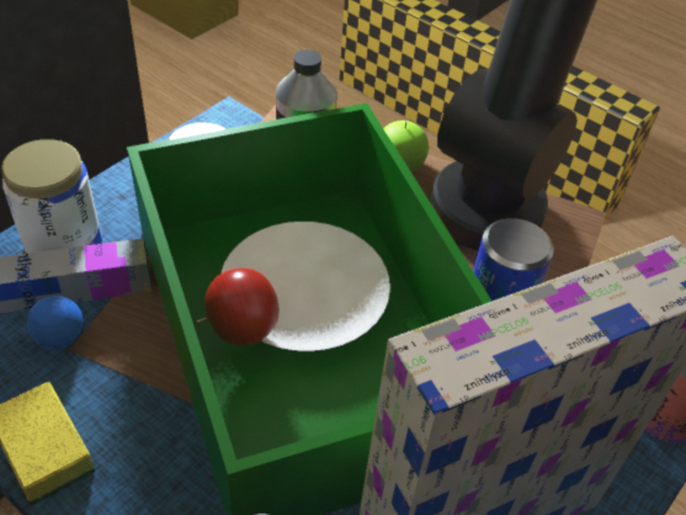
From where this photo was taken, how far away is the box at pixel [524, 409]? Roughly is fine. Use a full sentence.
The estimated depth of the box at pixel [524, 409] from the camera is 0.49 m.
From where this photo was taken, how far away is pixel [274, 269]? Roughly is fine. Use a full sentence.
The estimated depth of pixel [274, 269] from the camera is 0.87 m.
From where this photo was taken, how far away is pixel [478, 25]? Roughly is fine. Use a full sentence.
The estimated depth of pixel [478, 25] from the camera is 2.12 m.
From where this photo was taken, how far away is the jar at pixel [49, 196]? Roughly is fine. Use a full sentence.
The estimated depth of the jar at pixel [49, 196] from the camera is 0.79 m.
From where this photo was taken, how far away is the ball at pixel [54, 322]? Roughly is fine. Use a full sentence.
The estimated depth of the ball at pixel [54, 322] from the camera is 0.77 m.
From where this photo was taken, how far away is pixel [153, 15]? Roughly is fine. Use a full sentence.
The estimated depth of pixel [153, 15] from the camera is 2.63 m.
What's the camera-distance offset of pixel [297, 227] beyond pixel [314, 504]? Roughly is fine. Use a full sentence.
Seen from the camera, pixel [297, 227] lies further off than pixel [314, 504] by about 0.21 m.
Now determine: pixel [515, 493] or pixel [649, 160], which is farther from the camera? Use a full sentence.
Of the two, pixel [515, 493] and pixel [649, 160], the farther is pixel [649, 160].
